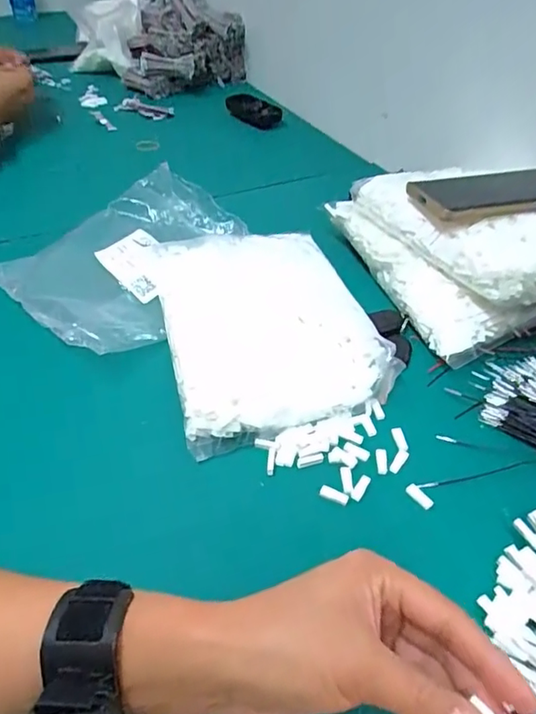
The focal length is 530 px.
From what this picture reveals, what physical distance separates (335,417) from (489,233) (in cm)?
21.4

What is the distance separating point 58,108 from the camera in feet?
2.987

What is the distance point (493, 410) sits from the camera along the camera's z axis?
424 mm

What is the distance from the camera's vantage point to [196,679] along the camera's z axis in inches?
9.20

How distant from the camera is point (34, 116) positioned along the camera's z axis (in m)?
0.847

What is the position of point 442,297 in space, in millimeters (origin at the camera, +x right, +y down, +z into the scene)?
(163, -56, 492)

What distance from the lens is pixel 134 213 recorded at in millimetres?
575

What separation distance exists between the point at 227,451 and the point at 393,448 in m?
0.127

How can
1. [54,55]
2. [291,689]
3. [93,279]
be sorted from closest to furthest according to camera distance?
[291,689]
[93,279]
[54,55]

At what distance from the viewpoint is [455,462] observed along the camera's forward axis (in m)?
0.399

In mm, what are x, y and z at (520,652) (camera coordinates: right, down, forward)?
(139, 163, 297)

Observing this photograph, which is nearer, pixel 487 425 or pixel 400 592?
pixel 400 592

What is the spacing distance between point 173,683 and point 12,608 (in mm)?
90

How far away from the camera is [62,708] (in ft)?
0.748

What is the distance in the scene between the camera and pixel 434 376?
46.5 centimetres

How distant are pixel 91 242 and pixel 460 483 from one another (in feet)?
1.387

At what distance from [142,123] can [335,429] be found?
0.774 meters

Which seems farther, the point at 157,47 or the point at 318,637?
the point at 157,47

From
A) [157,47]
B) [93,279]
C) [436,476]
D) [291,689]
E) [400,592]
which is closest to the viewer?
[291,689]

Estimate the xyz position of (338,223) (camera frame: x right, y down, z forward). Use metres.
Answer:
(0.082, -0.154, 0.602)

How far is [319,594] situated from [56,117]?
0.882m

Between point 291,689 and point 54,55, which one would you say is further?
point 54,55

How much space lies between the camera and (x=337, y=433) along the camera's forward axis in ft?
1.350
